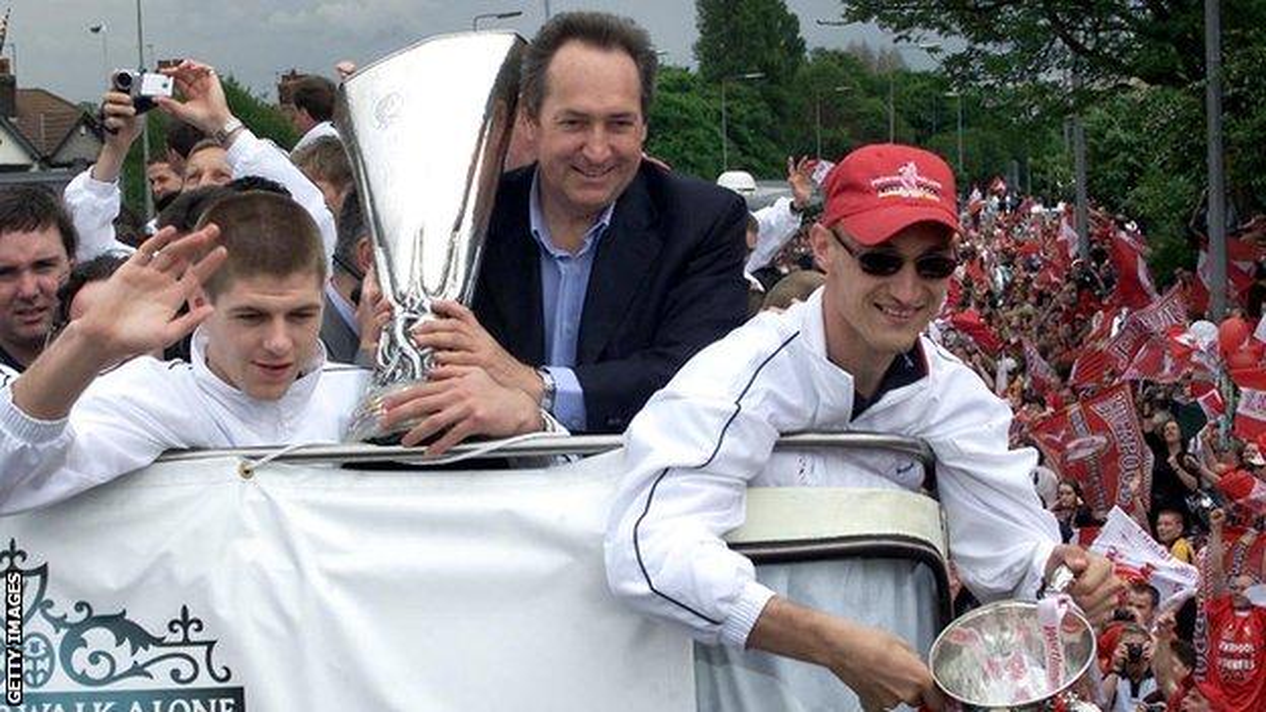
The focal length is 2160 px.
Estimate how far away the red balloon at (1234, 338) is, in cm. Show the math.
Edge pixels: (1233, 315), (1233, 355)
Real size ~ 25.1 cm
Apparent size = 355 - 315 = 40 px
Distance from the camera = focal length * real size / apparent size = 2160 * 25.1 / 40 = 1355.4 cm
